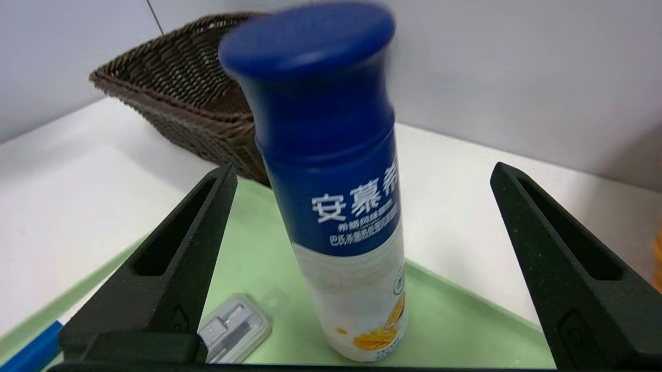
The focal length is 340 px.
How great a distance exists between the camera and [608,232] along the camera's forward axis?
0.804ft

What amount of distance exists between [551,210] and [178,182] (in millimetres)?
364

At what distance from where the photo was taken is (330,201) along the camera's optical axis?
0.106m

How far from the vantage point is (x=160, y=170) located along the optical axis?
15.58 inches

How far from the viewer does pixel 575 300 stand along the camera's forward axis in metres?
0.079

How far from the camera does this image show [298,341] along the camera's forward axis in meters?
0.212

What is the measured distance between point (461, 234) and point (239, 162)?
0.202m

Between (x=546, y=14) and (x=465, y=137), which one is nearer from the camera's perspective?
(x=546, y=14)

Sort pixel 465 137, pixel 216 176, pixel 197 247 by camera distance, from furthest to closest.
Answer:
pixel 465 137
pixel 216 176
pixel 197 247

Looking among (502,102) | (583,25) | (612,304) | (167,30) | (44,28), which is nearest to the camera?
(612,304)

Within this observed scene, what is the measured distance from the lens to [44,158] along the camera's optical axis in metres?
0.446

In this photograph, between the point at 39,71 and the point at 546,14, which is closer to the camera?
the point at 546,14

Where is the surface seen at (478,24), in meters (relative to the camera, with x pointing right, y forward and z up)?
(0.117, 0.271, 0.135)

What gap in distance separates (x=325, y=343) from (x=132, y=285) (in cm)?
15.9

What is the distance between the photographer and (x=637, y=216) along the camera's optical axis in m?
0.251

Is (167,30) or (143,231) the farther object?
(167,30)

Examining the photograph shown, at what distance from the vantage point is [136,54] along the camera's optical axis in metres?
0.398

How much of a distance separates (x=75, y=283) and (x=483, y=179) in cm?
36.0

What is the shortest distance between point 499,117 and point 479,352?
0.681ft

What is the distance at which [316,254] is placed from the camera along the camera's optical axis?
0.126 m

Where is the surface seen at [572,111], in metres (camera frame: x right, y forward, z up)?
(0.189, 0.265, 0.063)

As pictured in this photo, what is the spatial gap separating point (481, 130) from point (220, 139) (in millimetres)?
242

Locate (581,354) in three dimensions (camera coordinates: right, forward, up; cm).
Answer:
(5.7, 7.7, -3.8)
